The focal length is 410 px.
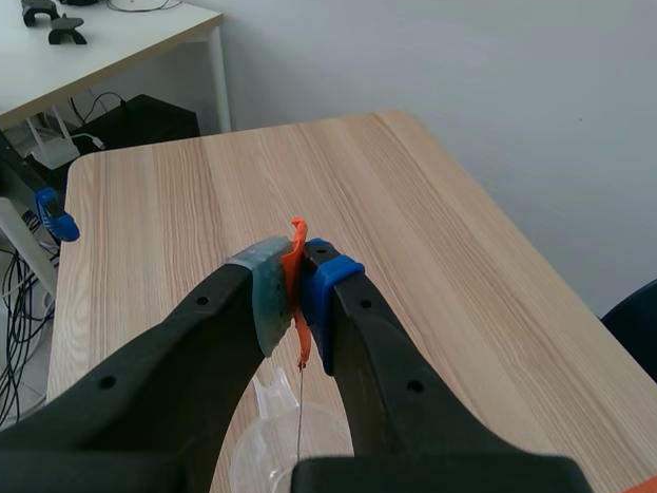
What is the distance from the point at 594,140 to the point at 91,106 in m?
1.335

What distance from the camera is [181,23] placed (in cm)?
99.8

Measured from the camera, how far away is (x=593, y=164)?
797mm

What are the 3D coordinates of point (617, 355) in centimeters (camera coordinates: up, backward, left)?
(-12.2, -45.1, -32.3)

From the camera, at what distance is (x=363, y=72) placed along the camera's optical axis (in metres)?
0.948

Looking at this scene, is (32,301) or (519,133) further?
(32,301)

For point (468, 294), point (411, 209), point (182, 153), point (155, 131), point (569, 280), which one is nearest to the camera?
point (468, 294)

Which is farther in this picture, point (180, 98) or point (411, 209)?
point (180, 98)

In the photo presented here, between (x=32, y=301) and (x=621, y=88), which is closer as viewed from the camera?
(x=621, y=88)

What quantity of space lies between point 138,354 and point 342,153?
0.630 m

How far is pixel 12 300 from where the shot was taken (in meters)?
1.353

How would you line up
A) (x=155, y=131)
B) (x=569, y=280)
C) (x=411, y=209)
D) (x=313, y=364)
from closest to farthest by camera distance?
1. (x=313, y=364)
2. (x=411, y=209)
3. (x=569, y=280)
4. (x=155, y=131)

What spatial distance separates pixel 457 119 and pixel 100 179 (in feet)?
2.325

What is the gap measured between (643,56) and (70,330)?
0.909 metres

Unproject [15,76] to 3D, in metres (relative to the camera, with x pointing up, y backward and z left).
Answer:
(0.330, -0.798, 0.607)

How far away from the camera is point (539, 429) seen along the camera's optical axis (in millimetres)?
395

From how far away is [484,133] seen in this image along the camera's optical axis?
0.886 m

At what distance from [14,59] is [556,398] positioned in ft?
3.644

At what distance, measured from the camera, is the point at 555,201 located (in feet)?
2.928

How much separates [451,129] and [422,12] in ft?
0.822

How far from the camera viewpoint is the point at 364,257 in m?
0.532

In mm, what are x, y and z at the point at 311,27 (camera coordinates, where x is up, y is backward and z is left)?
(506, -946, 39)

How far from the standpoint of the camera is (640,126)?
28.01 inches
